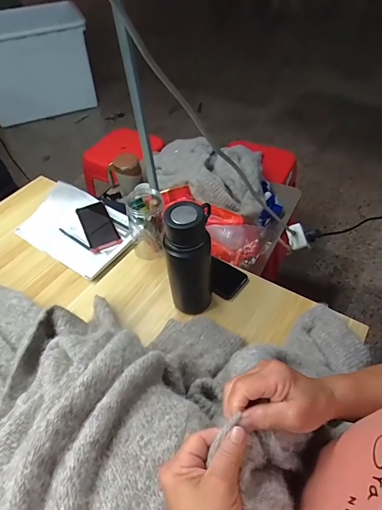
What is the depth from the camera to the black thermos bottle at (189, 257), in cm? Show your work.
Edges: (186, 200), (187, 314)
True size parallel to the image plane ≈ 21.2 cm
Apparent size = √((187 - 186)² + (314 - 200)²) = 114 px
Focal length ≈ 340 px
Depth = focal length · true size / apparent size = 340 · 21.2 / 114 = 63.2 cm
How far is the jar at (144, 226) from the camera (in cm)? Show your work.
Edges: (144, 183), (144, 259)
True size parallel to the image plane ≈ 17.6 cm
Apparent size = 259 - 183 = 76 px
Depth = focal length · true size / apparent size = 340 · 17.6 / 76 = 78.7 cm
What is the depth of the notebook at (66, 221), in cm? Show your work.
Edges: (40, 204), (110, 265)
True size parallel to the image plane ≈ 23.9 cm
Apparent size = √((110 - 40)² + (265 - 204)²) = 93 px
Depth = focal length · true size / apparent size = 340 · 23.9 / 93 = 87.4 cm
